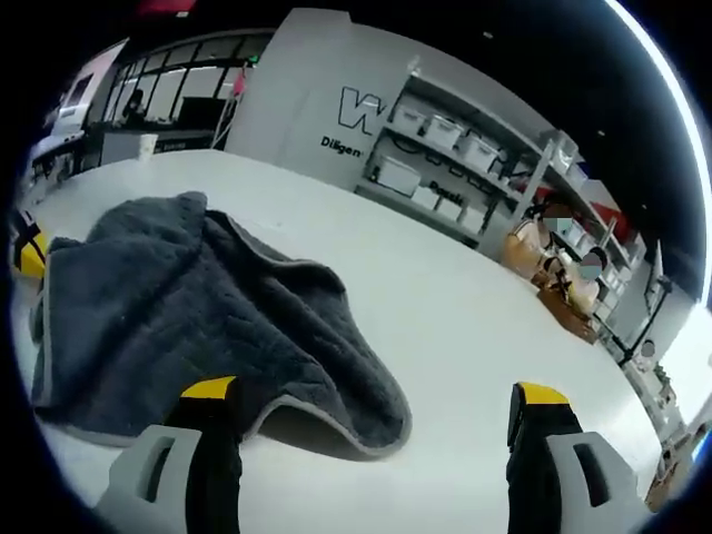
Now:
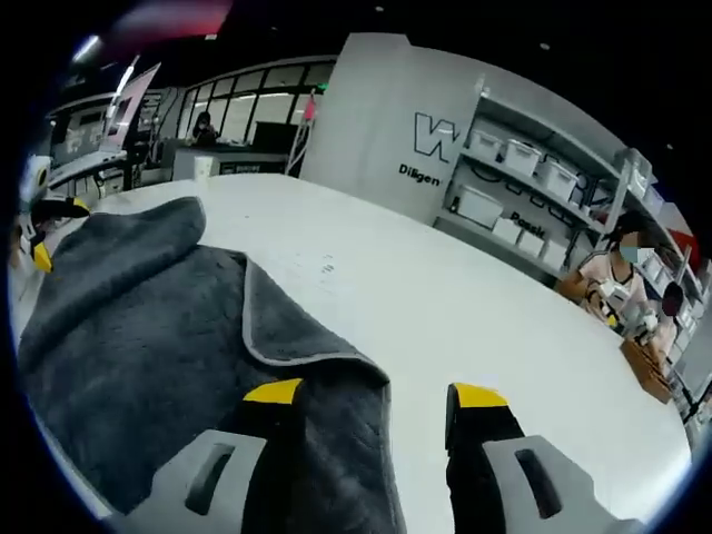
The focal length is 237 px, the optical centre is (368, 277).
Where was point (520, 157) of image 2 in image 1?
[442, 132]
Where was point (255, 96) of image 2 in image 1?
[185, 70]
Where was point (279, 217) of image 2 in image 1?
[228, 187]
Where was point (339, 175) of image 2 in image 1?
[263, 148]
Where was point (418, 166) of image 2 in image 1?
[341, 138]
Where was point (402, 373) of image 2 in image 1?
[350, 289]
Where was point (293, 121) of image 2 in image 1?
[220, 96]
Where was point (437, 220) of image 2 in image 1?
[357, 189]
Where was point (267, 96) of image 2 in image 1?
[197, 69]
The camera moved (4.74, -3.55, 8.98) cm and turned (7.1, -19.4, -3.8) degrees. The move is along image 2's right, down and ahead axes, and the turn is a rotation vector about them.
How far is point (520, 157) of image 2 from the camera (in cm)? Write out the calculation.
Match in image 1: (442, 132)
Lens distortion: too large to triangulate
Depth by eye: about 137.8 cm
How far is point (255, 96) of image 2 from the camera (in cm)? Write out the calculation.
Match in image 1: (185, 70)
Lens distortion: too large to triangulate
Depth by eye: about 308.7 cm
